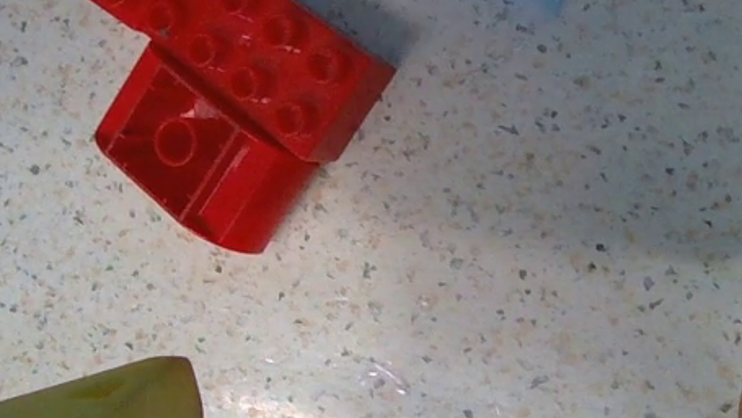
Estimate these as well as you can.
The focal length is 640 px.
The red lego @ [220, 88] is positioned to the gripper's left.
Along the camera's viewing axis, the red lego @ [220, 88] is 169 mm out.
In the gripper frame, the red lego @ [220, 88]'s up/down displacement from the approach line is 12 mm up.
